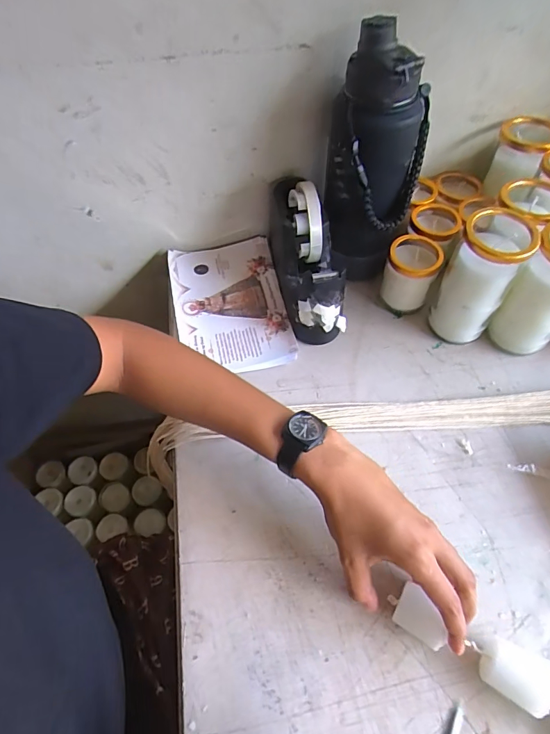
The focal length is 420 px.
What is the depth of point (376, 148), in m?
0.419
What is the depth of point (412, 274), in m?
0.487
